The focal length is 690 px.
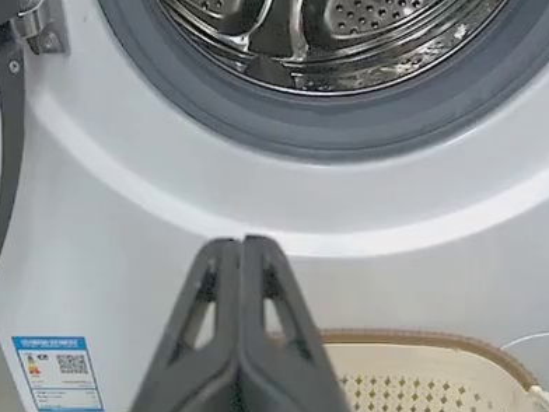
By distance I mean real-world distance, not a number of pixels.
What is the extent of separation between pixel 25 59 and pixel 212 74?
5.13 inches

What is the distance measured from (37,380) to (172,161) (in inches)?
10.87

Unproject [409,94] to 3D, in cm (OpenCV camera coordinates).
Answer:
(9.9, -8.2, 51.4)

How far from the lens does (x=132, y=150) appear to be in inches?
20.43

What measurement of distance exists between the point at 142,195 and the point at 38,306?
15.2cm

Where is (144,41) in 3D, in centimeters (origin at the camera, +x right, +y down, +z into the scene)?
(-8.9, -11.2, 46.9)

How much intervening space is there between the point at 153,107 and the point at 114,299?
0.178m

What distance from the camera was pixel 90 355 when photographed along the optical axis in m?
0.621

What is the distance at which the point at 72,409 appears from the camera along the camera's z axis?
26.33 inches

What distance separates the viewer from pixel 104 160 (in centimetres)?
51.7

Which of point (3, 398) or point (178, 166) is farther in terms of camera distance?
point (3, 398)

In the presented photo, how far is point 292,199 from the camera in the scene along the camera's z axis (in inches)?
21.27

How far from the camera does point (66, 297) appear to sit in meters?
0.581

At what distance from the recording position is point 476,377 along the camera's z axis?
1.924 feet

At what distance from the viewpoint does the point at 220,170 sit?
528mm
